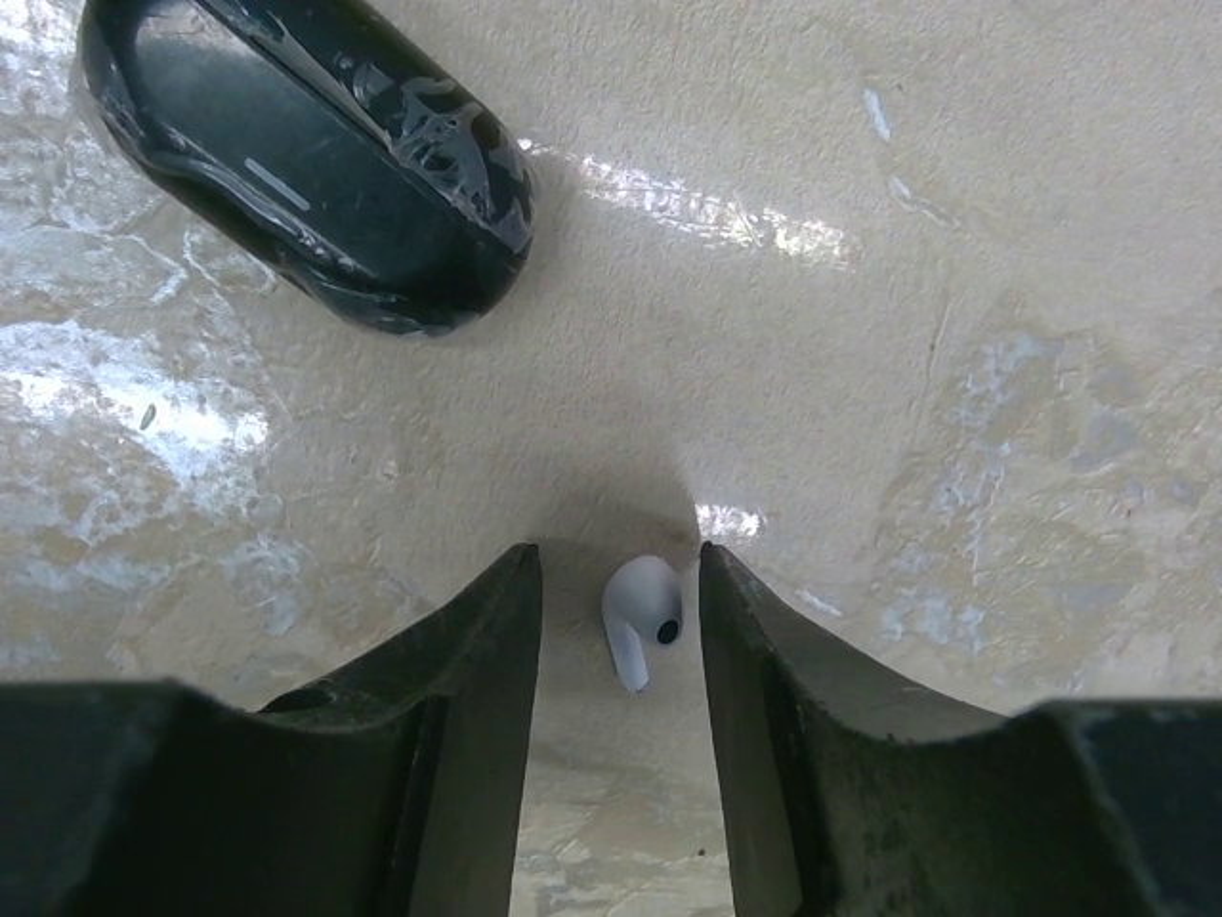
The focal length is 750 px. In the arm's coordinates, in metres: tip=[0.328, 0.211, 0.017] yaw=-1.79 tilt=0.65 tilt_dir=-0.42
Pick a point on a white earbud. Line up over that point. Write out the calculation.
White earbud: at (642, 597)
Where the gripper would land: (615, 552)
Error right in the picture ≈ 0.005 m
Error up in the picture ≈ -0.008 m
Picture right, in the arm's axes = (cos(yaw), sin(yaw)) = (cos(-1.79), sin(-1.79)) = (-0.217, -0.976)
Picture up, in the arm's axes = (-sin(yaw), cos(yaw)) = (0.976, -0.217)
Move = error right · picture right + error up · picture up = 0.005 · (-0.217, -0.976) + (-0.008) · (0.976, -0.217) = (-0.009, -0.003) m
Target = tip + move = (0.328, 0.211) + (-0.009, -0.003) = (0.319, 0.208) m
Distance to move = √((-0.009)² + (-0.003)²) = 0.009 m
Lined up already (within 0.02 m)? 0.009 < 0.02, so yes
